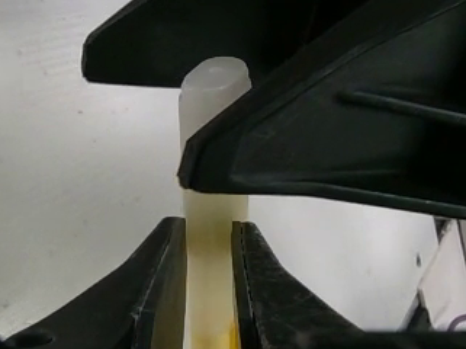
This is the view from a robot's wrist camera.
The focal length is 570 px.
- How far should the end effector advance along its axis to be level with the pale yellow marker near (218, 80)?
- 1.9 cm.
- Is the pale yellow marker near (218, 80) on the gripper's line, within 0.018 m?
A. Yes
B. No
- B
